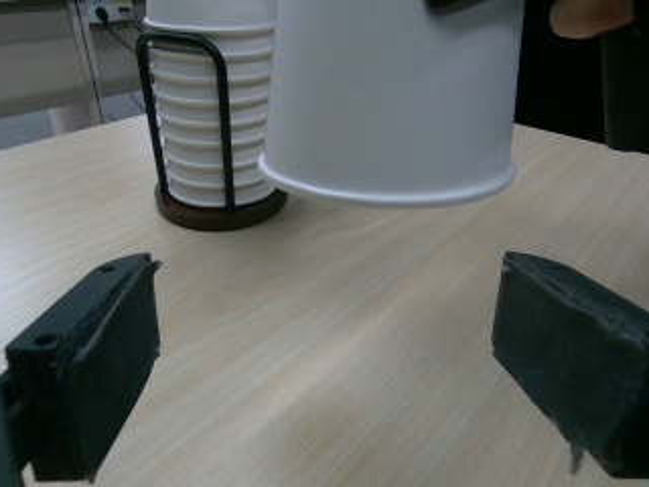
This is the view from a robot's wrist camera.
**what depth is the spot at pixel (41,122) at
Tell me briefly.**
Depth: 149 centimetres.

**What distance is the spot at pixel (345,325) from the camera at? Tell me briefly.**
That's 24 centimetres.

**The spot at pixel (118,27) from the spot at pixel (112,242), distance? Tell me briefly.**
They're about 155 centimetres apart.

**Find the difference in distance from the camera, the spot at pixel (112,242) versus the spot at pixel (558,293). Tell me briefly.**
Just about 21 centimetres.

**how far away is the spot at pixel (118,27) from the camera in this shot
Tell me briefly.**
Approximately 151 centimetres.

